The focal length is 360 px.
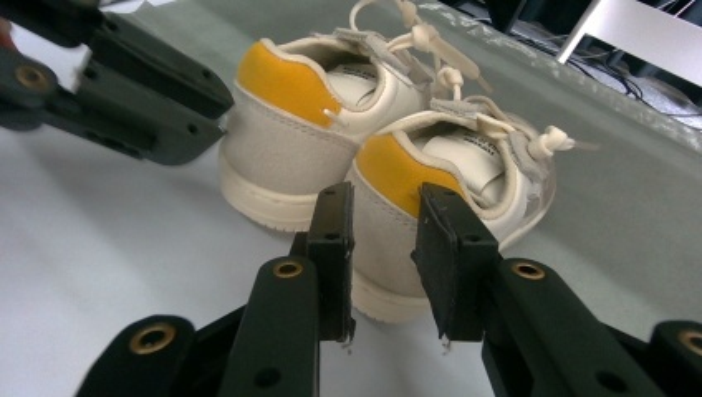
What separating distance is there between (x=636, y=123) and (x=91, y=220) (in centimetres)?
38.2

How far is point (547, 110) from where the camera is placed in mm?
282

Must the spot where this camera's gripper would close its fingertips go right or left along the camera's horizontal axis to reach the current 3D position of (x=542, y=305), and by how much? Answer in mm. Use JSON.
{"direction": "right", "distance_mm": 23}

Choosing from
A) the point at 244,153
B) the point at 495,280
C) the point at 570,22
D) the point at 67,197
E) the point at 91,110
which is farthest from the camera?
the point at 570,22

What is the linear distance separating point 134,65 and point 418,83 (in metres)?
0.099

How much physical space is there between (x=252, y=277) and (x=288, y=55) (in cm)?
9.9

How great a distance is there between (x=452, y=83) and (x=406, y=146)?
2.13 inches

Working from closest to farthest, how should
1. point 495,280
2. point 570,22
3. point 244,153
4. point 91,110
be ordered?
point 495,280, point 91,110, point 244,153, point 570,22

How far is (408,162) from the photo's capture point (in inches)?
3.74

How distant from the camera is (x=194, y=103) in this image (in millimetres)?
116

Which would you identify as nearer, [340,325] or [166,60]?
[340,325]

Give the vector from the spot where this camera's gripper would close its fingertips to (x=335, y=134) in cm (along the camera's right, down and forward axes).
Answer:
(-1.4, -2.7, 0.6)

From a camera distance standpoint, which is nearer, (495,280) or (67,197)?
(495,280)

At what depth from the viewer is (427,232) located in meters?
0.086

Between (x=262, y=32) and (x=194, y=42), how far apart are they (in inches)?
2.05

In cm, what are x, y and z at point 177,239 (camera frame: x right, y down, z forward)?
(-7.9, 1.9, 16.4)

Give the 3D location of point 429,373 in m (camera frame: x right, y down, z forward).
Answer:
(0.033, 0.072, 0.148)

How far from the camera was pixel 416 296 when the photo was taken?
11.2cm

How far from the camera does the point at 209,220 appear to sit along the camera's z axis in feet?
0.567

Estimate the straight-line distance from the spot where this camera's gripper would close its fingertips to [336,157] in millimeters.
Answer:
27

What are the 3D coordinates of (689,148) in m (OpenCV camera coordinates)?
(0.269, -0.040, 0.284)

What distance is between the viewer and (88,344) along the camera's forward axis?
0.132 meters

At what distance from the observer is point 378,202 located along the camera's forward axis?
0.099 metres

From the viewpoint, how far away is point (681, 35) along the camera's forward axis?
1.259 metres

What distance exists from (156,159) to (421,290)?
0.304ft

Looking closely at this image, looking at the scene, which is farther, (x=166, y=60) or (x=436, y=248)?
(x=166, y=60)

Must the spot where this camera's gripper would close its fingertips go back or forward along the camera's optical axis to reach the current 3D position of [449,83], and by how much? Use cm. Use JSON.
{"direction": "forward", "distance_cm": 2.4}
